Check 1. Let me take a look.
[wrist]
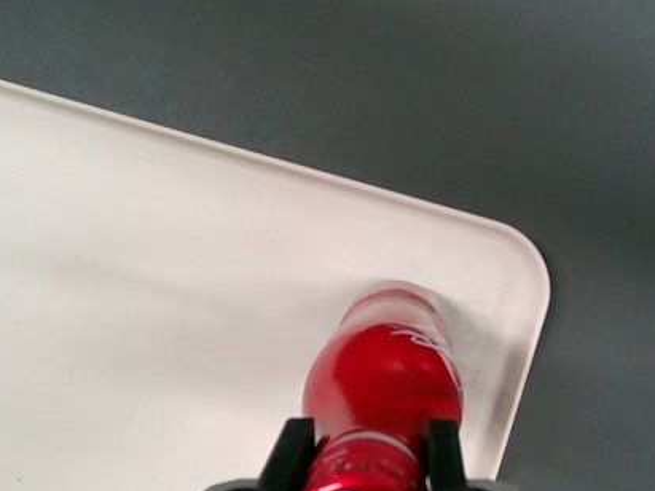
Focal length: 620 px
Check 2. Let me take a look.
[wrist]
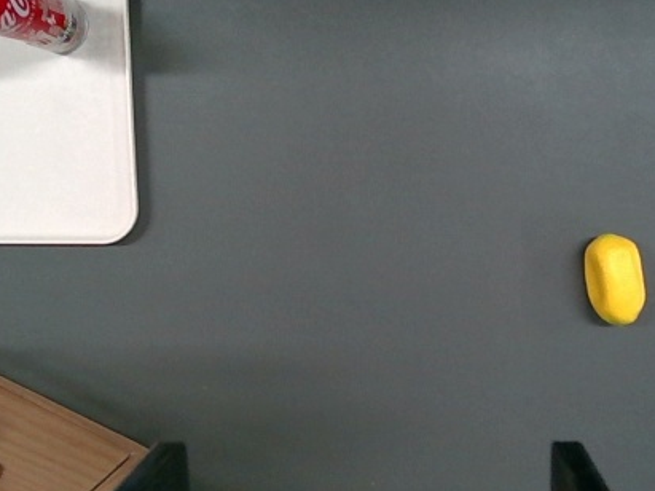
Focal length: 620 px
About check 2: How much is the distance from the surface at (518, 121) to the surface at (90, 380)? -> 478 mm
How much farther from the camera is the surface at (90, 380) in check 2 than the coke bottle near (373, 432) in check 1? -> 488 mm
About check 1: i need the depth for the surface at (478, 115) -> 305 mm
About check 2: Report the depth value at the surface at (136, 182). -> 596 mm
